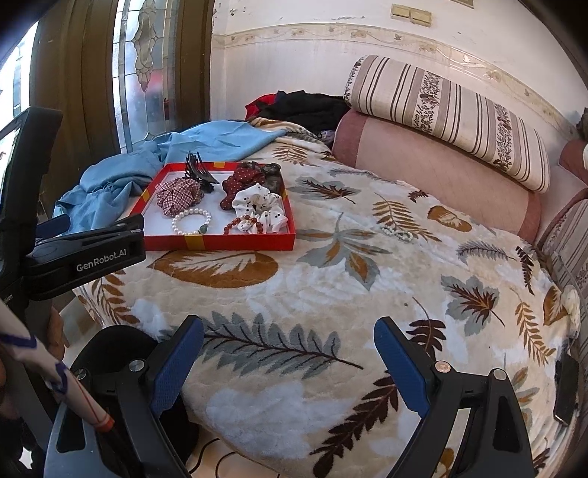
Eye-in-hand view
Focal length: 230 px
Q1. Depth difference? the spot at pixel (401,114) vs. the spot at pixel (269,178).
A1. 123mm

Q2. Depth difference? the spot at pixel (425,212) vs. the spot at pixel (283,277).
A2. 200mm

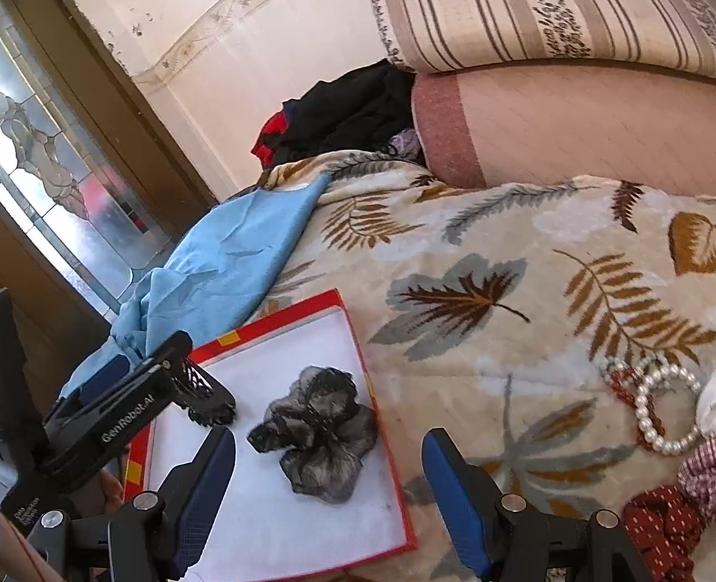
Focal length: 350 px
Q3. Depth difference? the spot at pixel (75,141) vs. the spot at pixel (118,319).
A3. 156mm

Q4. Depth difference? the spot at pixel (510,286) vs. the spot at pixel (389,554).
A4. 140mm

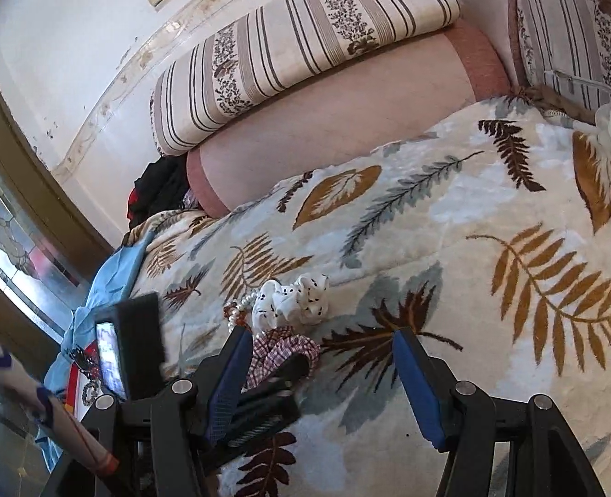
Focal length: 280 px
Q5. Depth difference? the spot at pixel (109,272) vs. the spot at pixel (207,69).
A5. 238mm

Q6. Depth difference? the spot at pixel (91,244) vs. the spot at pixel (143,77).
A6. 398mm

